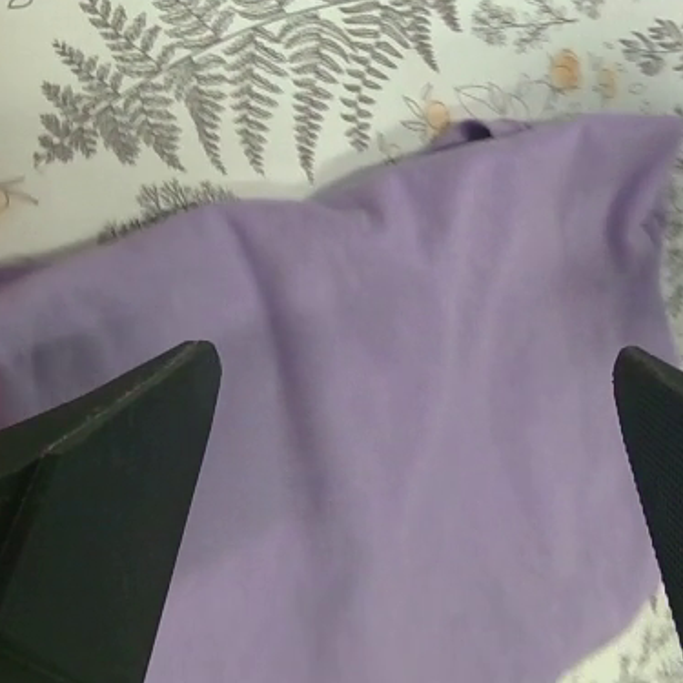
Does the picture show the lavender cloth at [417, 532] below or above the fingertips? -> below
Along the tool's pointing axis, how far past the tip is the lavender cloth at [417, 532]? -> 0.009m
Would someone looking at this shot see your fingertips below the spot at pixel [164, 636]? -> no
